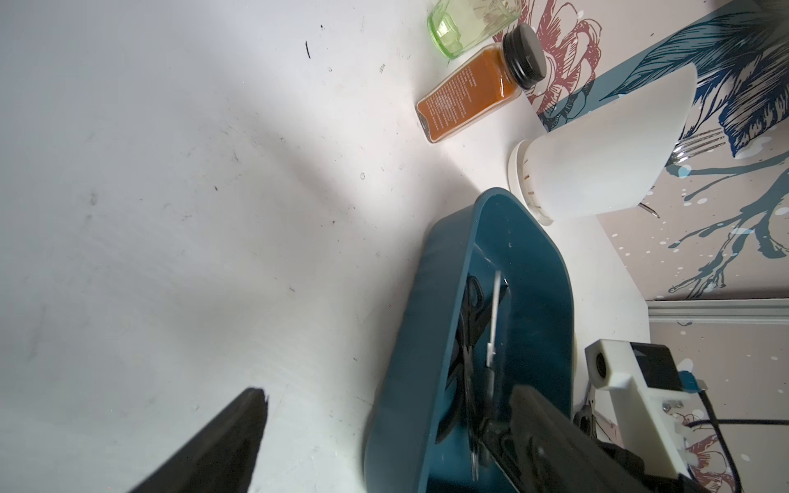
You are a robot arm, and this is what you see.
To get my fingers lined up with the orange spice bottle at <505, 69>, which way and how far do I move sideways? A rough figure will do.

Right 90 millimeters

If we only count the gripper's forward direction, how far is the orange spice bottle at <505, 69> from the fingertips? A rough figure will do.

185 millimeters

